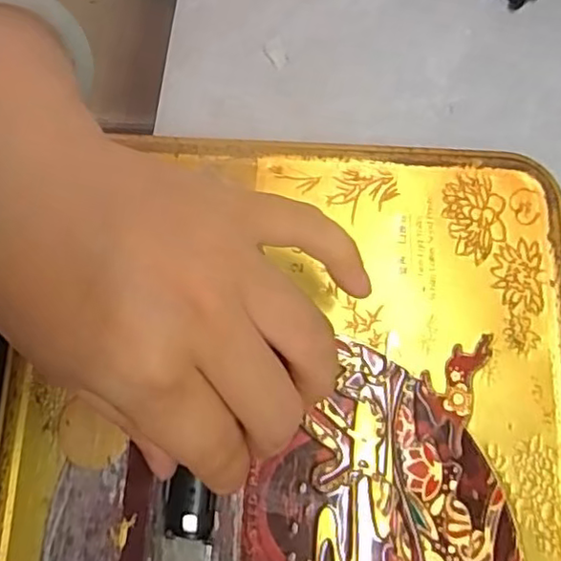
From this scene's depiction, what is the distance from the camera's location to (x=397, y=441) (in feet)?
0.711

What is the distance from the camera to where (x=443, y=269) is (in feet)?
0.735

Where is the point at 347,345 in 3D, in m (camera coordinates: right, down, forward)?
(0.021, 0.020, 0.217)

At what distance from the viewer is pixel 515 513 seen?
0.716 feet

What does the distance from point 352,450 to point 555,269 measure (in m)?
0.094

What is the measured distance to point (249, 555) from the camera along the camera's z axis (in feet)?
0.689

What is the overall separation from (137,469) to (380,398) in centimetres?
8.4

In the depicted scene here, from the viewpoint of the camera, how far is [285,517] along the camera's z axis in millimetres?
212

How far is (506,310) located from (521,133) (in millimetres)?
72

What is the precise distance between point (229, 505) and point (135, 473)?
0.032 metres

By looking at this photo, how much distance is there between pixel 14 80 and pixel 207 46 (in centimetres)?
9.9

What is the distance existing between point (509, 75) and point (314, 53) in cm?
7.9

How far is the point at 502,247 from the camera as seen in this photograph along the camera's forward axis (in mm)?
227

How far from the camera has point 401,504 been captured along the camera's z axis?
215 millimetres

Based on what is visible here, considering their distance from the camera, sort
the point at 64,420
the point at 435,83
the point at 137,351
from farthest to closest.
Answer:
the point at 435,83 → the point at 64,420 → the point at 137,351

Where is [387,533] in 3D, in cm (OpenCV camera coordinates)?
(3.1, 7.6, 21.4)

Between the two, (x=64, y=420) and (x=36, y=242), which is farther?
(x=64, y=420)

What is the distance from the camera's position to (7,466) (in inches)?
8.10

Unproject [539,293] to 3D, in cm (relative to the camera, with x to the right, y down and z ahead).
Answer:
(8.7, 0.2, 22.6)

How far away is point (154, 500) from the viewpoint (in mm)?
209

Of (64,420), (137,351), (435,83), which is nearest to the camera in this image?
(137,351)

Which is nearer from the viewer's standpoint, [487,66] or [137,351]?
[137,351]

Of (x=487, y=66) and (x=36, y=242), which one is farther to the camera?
(x=487, y=66)
